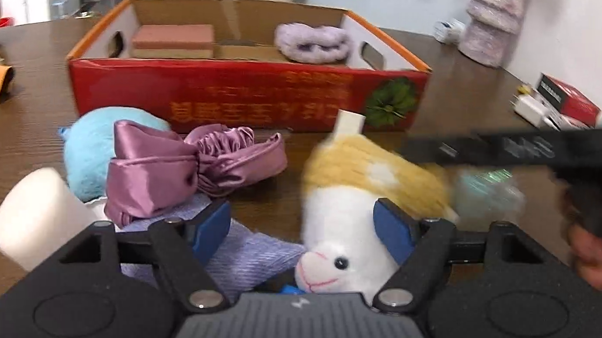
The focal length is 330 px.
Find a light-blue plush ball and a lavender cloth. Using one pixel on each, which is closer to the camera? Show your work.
Light-blue plush ball: pixel (90, 149), depth ≈ 18.1 cm
Lavender cloth: pixel (299, 41), depth ≈ 42.3 cm
Depths: 18.1 < 42.3
Closer: light-blue plush ball
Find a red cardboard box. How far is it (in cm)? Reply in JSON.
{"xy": [249, 84], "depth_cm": 25.4}
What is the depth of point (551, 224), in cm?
23.9
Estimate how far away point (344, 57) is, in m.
0.46
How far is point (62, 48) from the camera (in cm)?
37.7
